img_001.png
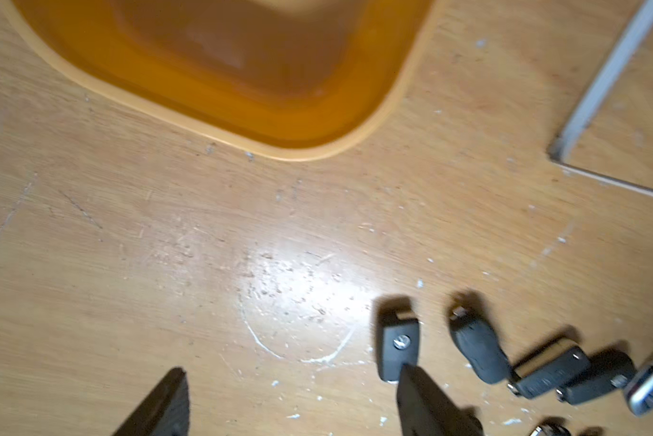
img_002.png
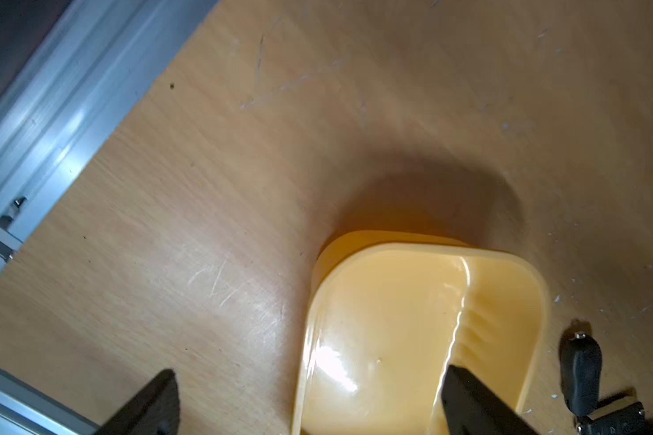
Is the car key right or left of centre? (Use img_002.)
right
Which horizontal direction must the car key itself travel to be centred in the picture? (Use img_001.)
left
